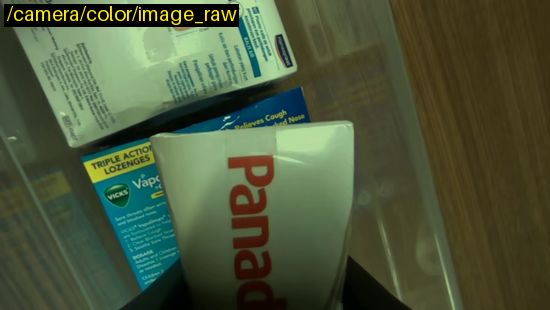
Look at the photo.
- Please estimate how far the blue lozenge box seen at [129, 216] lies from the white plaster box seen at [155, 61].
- approximately 7.2 cm
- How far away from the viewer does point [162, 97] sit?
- approximately 12.2 cm
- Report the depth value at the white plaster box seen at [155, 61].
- approximately 12.0 cm
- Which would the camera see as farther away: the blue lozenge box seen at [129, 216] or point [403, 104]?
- point [403, 104]
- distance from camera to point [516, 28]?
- approximately 22.8 cm
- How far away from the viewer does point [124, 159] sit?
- approximately 12.8 cm
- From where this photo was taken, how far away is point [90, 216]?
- approximately 15.6 cm
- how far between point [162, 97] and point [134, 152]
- approximately 3.0 cm
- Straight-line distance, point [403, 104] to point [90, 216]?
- approximately 21.7 cm
